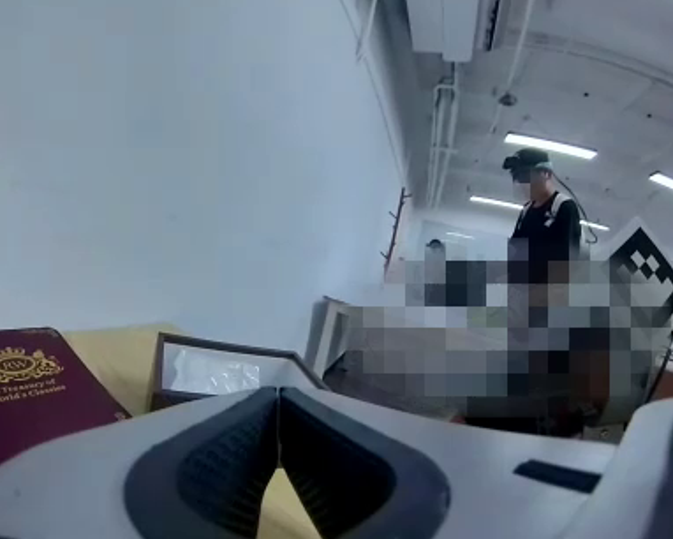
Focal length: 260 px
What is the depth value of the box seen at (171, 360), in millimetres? 253 mm
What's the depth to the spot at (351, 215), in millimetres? 1518 mm
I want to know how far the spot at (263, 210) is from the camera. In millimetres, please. 735 mm
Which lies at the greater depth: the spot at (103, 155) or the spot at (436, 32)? The spot at (436, 32)
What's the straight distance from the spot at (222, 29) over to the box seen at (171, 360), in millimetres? 668 mm
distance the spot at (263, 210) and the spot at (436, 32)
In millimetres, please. 2029 mm
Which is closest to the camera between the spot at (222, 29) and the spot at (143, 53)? The spot at (143, 53)
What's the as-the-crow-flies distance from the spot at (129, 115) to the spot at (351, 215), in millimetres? 1279 mm
